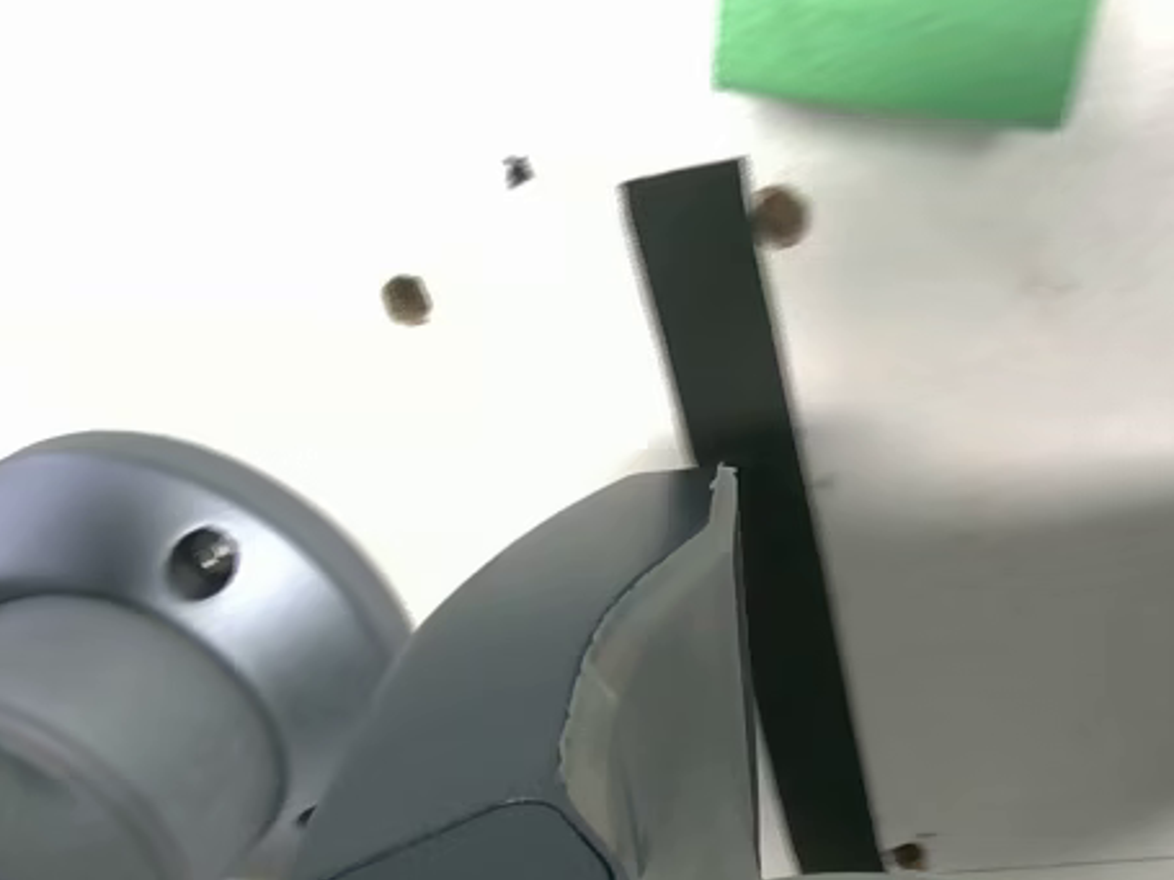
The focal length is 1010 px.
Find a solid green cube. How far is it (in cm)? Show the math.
Location: (963, 37)
Opposite edges: (718, 40), (1084, 40)
Span in the image = 1084 - 718 = 366 px
Physical span ≈ 3.9 cm
Distance from the camera = focal length * physical span / span in the image = 1010 * 3.9 / 366 = 10.8 cm
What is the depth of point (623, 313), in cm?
16.6
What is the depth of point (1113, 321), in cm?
15.8
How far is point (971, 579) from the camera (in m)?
0.183
